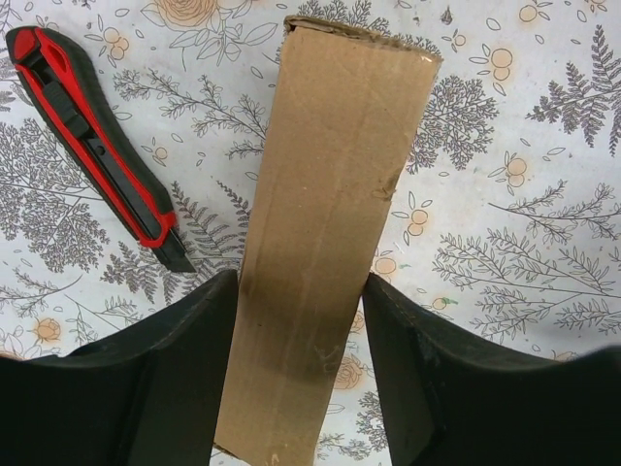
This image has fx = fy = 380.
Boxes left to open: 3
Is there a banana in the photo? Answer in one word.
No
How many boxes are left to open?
There are 3 boxes left to open.
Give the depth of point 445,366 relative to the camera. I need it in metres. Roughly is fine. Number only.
0.07
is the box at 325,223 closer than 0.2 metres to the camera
yes
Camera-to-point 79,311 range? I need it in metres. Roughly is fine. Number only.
0.27
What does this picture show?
A long brown cardboard box sits between two black gripper fingers on a surface with a botanical line pattern, with a red and black utility knife to its left.
